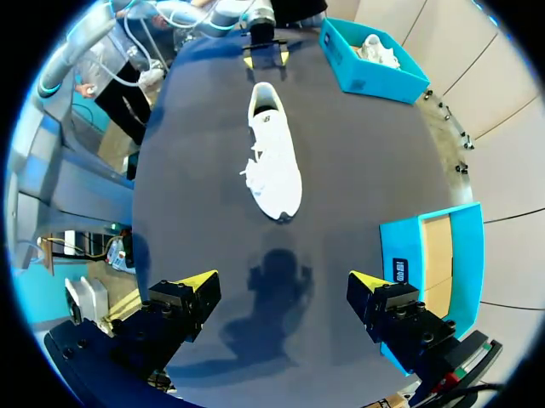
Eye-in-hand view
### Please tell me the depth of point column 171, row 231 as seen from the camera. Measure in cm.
About 36.7 cm.

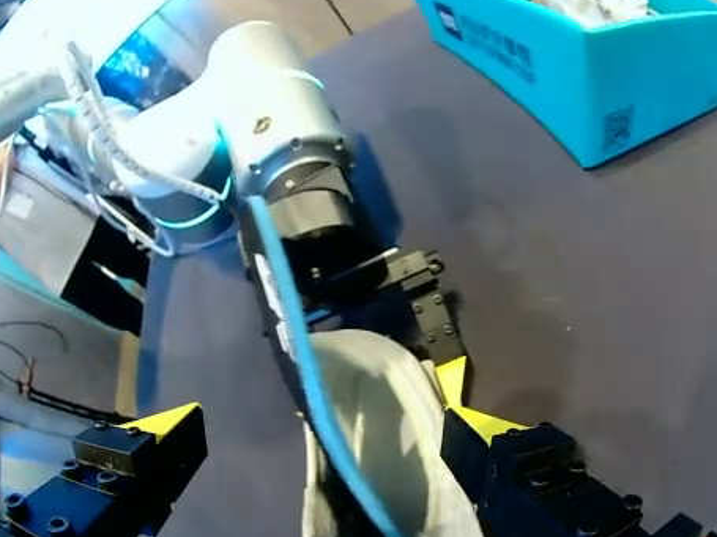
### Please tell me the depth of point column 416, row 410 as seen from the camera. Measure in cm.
About 16.3 cm.

